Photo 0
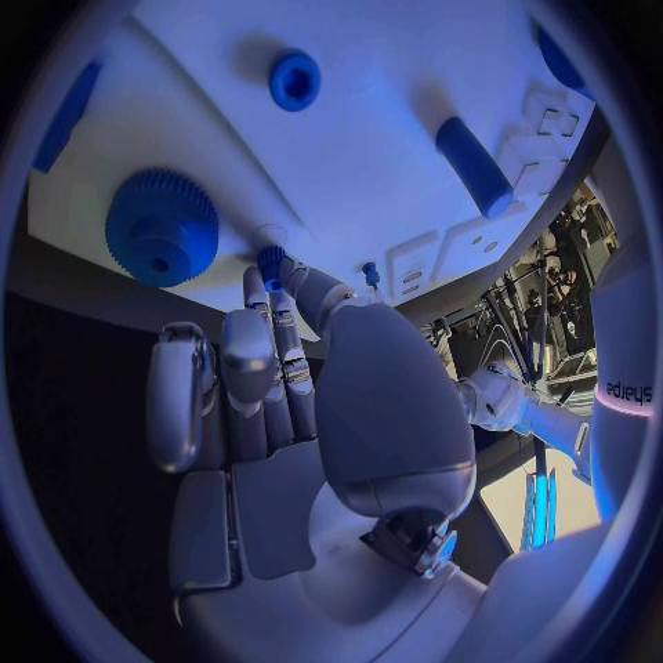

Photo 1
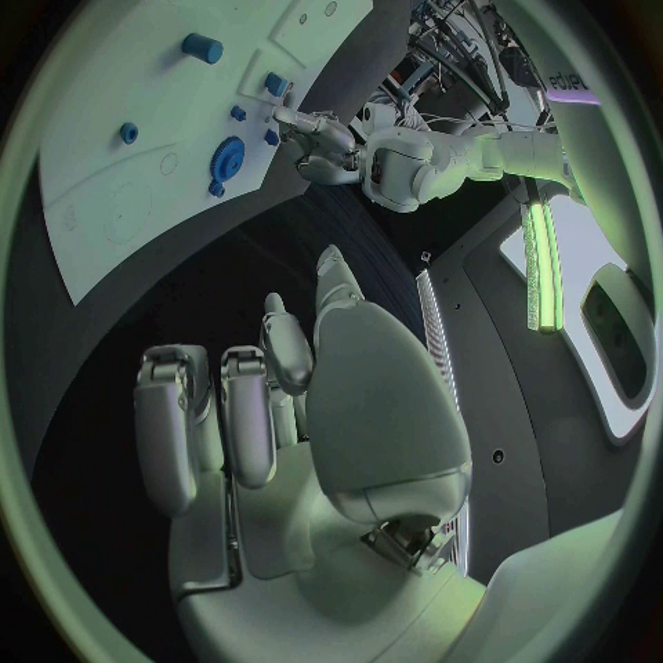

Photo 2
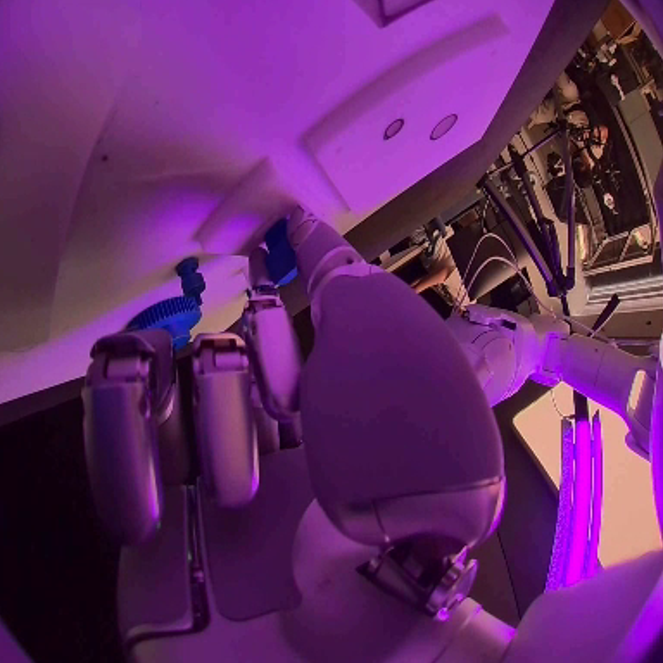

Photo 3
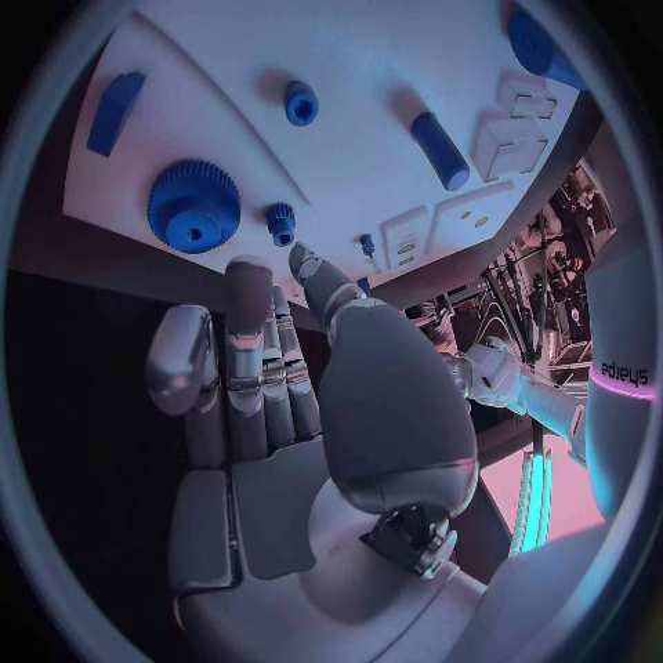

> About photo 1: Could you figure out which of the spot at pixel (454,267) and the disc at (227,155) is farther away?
the spot at pixel (454,267)
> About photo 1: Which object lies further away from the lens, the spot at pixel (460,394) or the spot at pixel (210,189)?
the spot at pixel (460,394)
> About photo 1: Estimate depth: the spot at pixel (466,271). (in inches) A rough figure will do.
approximately 75 inches
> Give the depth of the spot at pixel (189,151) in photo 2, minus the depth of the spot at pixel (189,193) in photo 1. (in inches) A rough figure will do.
-5 inches
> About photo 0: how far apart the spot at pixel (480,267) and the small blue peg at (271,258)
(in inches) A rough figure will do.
approximately 13 inches
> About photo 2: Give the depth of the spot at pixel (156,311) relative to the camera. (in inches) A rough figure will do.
approximately 5 inches
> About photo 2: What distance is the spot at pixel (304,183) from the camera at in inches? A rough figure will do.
approximately 5 inches
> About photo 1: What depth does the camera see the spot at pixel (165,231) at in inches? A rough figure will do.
approximately 8 inches
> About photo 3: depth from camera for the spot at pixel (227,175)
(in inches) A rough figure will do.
approximately 3 inches
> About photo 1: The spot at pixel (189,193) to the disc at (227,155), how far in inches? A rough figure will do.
approximately 3 inches
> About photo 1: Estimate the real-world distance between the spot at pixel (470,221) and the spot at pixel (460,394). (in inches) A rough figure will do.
approximately 86 inches
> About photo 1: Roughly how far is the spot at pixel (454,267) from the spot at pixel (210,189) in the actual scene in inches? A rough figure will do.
approximately 107 inches
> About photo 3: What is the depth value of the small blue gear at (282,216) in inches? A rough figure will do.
approximately 5 inches
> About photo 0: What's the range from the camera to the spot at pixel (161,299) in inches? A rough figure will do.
approximately 5 inches
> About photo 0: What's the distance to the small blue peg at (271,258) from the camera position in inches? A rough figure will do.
approximately 5 inches
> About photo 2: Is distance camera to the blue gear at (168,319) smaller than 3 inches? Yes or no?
no
